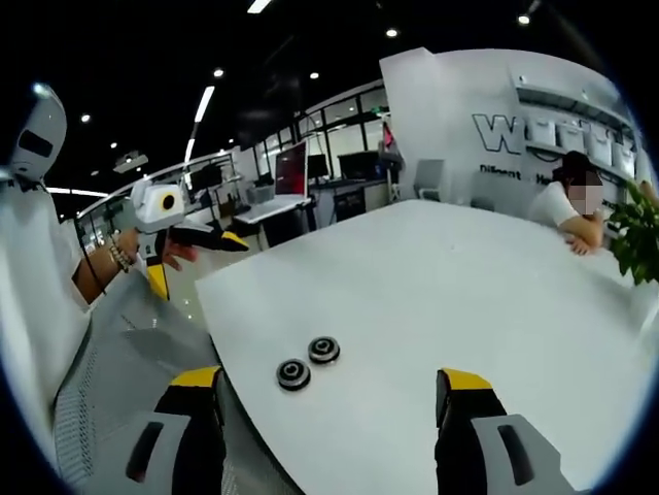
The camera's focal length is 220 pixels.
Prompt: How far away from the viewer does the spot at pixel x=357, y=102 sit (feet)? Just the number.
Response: 10

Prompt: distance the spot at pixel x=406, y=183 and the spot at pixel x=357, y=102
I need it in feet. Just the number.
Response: 7

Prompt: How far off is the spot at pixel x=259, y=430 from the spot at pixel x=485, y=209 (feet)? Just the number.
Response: 8

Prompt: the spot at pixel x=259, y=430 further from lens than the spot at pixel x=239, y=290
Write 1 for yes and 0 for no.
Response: 0

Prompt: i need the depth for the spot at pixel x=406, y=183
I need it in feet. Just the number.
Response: 8

